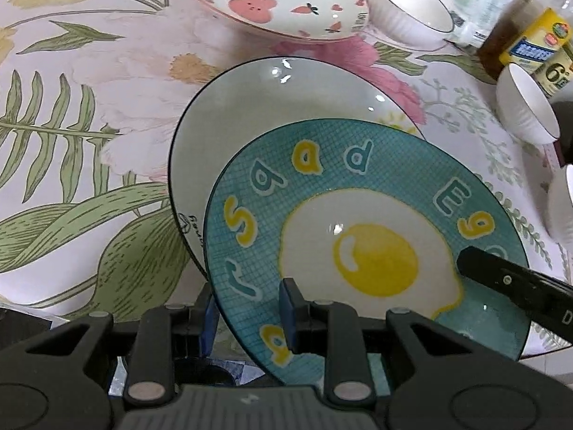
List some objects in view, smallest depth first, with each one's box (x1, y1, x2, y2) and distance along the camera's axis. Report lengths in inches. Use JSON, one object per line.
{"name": "white bowl", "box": [168, 57, 424, 271], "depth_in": 9.0}
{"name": "white bowl", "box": [496, 64, 560, 145], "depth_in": 12.3}

